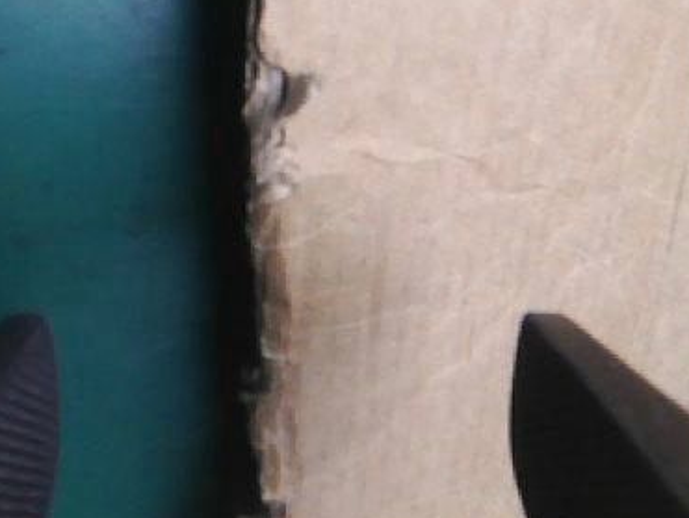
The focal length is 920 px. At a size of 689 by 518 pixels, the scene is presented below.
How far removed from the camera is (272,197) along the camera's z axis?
0.449ft

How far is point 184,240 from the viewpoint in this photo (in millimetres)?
146

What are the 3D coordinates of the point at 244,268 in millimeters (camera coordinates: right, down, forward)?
(-17, 2, 153)

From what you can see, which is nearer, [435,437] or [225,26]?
[225,26]

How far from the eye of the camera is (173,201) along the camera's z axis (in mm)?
142

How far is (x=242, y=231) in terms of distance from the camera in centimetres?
14.8

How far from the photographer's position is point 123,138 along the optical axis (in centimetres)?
13.3

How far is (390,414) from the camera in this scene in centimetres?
18.0

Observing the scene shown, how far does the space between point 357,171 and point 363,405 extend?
49 mm

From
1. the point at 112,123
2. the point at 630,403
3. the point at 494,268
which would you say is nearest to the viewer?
the point at 630,403

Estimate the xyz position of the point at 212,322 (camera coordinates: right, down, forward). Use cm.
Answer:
(-2.2, 1.1, 15.5)

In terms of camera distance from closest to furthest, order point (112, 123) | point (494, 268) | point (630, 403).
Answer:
point (630, 403) → point (112, 123) → point (494, 268)

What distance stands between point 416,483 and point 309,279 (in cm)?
5.9

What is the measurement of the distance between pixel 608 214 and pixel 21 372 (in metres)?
0.12

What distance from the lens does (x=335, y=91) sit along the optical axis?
140 mm

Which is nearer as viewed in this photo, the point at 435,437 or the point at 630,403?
the point at 630,403

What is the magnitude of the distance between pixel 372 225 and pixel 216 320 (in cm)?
3.1

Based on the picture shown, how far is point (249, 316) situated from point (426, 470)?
0.06m

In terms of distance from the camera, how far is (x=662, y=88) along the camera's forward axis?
0.17m

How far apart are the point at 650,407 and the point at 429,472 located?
0.10m

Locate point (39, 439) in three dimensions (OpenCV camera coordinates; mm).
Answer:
(-36, 21, 112)

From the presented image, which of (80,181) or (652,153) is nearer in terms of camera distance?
(80,181)

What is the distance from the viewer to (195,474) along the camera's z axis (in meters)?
0.17
